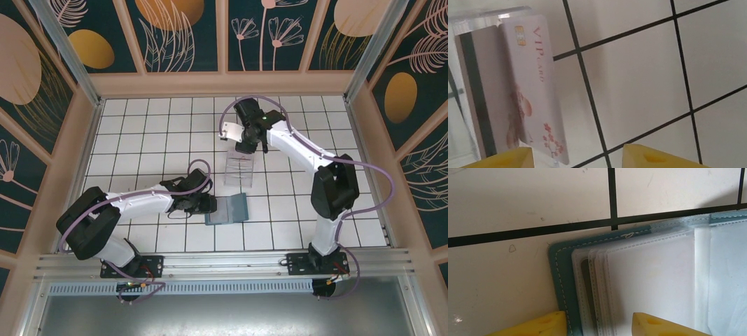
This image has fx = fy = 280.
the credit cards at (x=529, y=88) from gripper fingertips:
8.9 cm.
